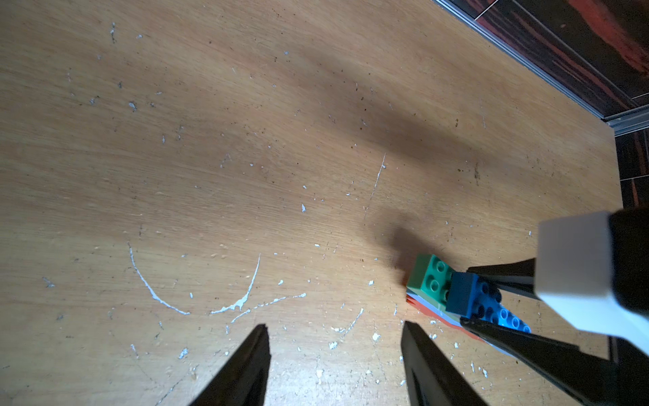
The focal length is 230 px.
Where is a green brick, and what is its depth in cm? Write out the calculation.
Position in the image: (429, 281)
Edges: (425, 299), (440, 259)
Size in pixels = sqrt((440 - 425)**2 + (299 - 259)**2) = 43 px
True size ~ 3.6 cm
Depth = focal length * true size / size in pixels = 230 * 3.6 / 43 = 19.3 cm
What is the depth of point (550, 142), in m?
0.45
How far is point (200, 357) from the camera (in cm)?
18.6
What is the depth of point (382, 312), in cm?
25.4
